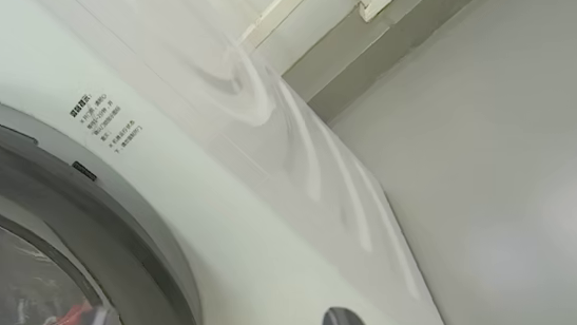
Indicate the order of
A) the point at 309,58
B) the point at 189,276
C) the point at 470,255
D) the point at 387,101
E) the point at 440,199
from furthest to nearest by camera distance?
the point at 309,58 > the point at 387,101 > the point at 440,199 > the point at 470,255 > the point at 189,276

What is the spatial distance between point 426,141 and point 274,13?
50.1 centimetres

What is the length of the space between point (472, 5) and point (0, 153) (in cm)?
104.5

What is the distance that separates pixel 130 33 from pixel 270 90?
296mm

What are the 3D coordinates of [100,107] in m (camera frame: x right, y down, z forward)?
(-0.133, -0.040, 0.367)

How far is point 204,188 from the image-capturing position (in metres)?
0.403

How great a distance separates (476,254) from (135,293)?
0.473m

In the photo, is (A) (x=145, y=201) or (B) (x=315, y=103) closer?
(A) (x=145, y=201)

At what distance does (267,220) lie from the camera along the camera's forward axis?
42.3 centimetres

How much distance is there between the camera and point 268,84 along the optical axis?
2.349 ft

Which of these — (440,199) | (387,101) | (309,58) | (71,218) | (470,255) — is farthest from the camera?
(309,58)

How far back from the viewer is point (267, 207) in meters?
0.419

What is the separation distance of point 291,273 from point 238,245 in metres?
0.056

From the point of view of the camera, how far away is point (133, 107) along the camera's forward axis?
37.0 cm

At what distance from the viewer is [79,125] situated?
1.214 feet

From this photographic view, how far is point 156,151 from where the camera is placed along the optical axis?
1.266 ft

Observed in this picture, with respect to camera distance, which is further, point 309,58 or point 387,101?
point 309,58

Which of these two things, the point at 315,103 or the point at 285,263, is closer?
the point at 285,263

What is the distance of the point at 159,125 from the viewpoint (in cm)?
37.8

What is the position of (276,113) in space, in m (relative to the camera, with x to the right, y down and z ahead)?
(-0.017, -0.057, 0.648)

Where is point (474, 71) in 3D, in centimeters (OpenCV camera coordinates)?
(31.1, -14.8, 100.2)

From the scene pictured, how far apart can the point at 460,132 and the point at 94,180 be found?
68.0 centimetres

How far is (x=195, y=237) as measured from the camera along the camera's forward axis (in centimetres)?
42.4
